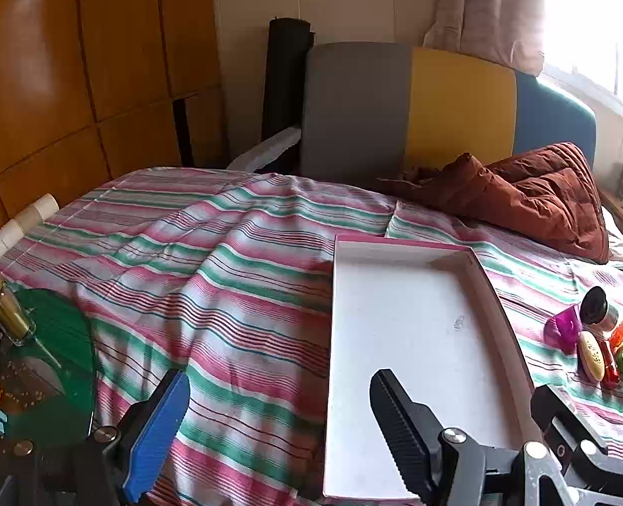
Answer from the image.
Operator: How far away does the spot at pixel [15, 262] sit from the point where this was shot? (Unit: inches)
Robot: Around 16.1in
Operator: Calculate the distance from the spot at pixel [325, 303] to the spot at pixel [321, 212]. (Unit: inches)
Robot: Around 8.4in
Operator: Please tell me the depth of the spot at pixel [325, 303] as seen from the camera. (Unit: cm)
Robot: Around 33.5cm
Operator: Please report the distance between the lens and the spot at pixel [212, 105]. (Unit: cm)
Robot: Around 131.4cm
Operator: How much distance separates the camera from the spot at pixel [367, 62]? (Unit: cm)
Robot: Around 93.2cm
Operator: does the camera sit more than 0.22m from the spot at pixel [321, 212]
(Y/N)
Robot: Y
